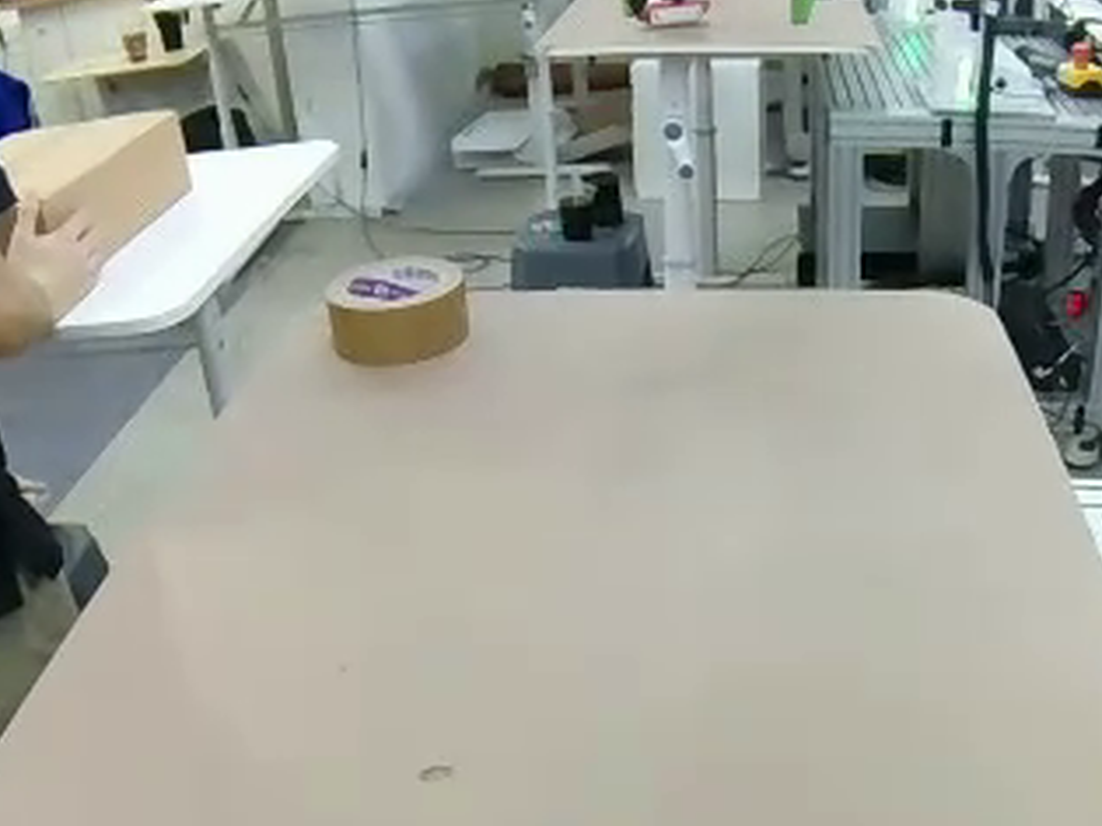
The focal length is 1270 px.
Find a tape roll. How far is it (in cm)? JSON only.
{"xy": [400, 309], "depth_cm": 95.2}
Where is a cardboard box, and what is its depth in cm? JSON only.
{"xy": [113, 169], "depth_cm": 130.5}
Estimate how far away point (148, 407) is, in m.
3.081
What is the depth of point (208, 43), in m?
3.541
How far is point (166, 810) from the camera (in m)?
0.590
